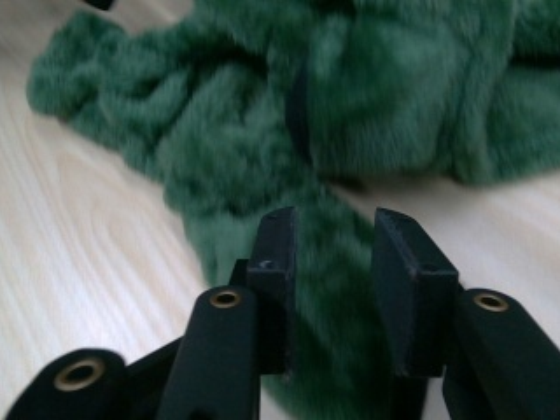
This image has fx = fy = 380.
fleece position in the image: (x=382, y=97)
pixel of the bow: not found
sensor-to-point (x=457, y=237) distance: 14.5 cm
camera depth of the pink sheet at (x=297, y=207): not in this picture
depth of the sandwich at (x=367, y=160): sandwich not visible
